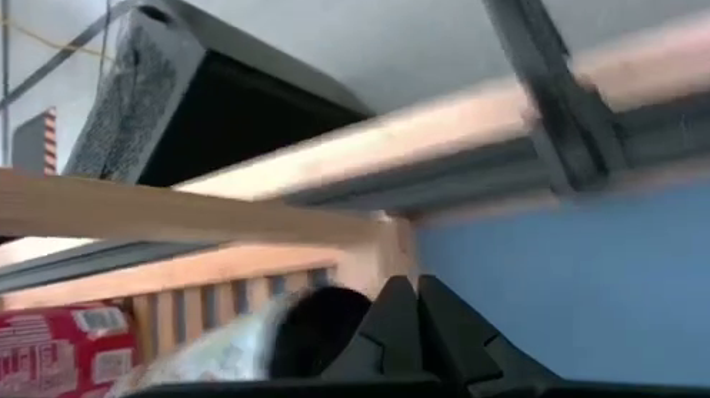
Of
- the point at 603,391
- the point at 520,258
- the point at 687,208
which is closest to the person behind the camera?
the point at 603,391

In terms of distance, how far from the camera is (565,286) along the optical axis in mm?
138

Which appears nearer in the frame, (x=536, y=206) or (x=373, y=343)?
(x=373, y=343)

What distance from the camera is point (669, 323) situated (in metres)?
0.123

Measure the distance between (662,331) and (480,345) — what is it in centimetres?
8.7

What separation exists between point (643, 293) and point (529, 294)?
0.104ft

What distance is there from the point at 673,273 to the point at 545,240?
35 mm

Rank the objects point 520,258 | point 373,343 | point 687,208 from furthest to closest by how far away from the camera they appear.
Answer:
point 520,258 > point 687,208 > point 373,343

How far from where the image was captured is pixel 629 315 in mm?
128

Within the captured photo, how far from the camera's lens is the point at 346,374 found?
61 mm

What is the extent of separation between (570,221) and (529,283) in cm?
2.3

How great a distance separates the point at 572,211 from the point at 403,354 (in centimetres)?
9.2

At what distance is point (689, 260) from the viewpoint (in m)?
0.121

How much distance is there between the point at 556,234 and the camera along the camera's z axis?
13.9 centimetres

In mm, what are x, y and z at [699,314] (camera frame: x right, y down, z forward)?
(93, 31, 119)

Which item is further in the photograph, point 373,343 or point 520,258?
point 520,258

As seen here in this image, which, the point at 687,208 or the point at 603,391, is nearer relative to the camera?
the point at 603,391

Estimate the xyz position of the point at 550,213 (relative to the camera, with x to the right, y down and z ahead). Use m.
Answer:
(0.060, 0.004, 0.140)

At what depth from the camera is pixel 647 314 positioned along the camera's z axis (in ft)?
0.411

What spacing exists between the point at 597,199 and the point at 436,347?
84 millimetres

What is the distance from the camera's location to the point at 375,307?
0.084 m

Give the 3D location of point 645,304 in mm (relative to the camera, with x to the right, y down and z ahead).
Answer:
(82, 30, 126)

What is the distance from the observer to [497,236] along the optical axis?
5.83 inches
